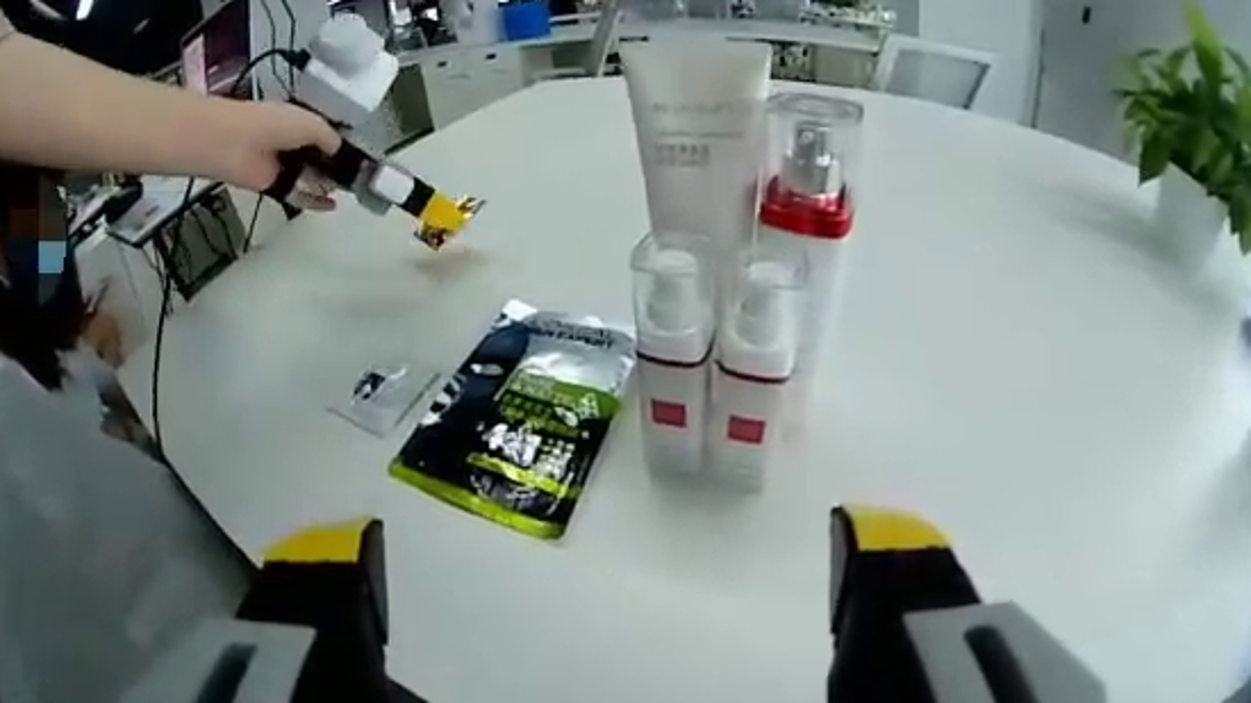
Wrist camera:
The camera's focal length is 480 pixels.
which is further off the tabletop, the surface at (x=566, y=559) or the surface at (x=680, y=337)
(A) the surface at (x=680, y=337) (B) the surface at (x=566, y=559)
A
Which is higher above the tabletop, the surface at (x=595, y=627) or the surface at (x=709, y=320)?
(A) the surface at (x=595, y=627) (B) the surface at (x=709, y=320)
B
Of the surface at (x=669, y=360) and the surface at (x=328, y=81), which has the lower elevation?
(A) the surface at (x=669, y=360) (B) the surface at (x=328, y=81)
A
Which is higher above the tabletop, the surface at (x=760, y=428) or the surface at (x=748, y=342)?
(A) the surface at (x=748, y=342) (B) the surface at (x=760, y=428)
A
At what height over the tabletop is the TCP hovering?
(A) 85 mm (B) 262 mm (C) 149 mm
A
